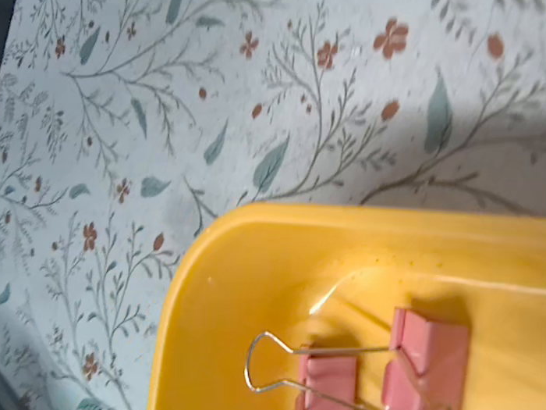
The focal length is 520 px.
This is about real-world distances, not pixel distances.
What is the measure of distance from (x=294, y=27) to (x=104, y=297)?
0.209 meters

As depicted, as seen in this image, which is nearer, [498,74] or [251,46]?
[498,74]

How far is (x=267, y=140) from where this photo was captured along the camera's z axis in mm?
267

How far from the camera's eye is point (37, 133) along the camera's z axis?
47.8 cm

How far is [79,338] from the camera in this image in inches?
15.18

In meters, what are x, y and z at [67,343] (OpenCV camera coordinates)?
(-0.134, 0.085, 0.398)

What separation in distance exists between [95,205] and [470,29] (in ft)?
0.945

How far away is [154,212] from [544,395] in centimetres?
24.3

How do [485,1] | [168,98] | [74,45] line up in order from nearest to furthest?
[485,1]
[168,98]
[74,45]

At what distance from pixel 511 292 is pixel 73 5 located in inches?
16.44

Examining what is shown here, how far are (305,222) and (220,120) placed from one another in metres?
0.158

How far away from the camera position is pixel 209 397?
0.203m

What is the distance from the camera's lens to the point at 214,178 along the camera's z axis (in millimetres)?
296

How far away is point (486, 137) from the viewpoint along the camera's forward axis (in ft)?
0.585

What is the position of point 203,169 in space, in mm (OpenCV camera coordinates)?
(-36, -20, 304)

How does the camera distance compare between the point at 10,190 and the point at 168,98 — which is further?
the point at 10,190

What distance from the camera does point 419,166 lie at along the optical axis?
0.199 meters

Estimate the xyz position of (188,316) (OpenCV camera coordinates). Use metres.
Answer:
(-0.027, 0.035, 0.194)

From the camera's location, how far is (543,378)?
155 mm

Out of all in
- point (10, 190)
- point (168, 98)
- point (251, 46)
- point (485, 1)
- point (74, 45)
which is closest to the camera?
point (485, 1)

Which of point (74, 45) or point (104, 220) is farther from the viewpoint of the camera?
point (74, 45)

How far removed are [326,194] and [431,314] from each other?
0.237 feet

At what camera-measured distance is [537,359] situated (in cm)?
15.7
